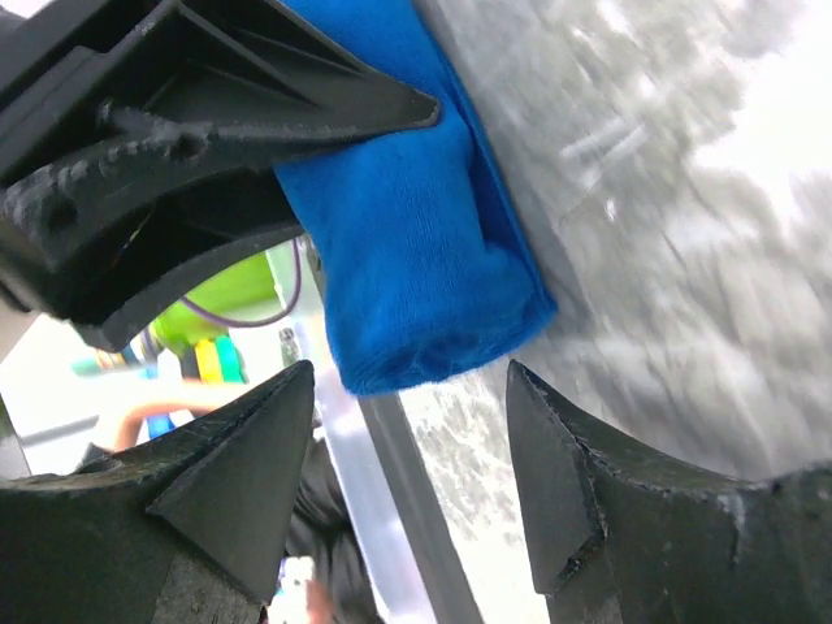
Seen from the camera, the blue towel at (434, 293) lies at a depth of 13.1cm.
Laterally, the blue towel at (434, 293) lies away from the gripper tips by 0.7cm right.
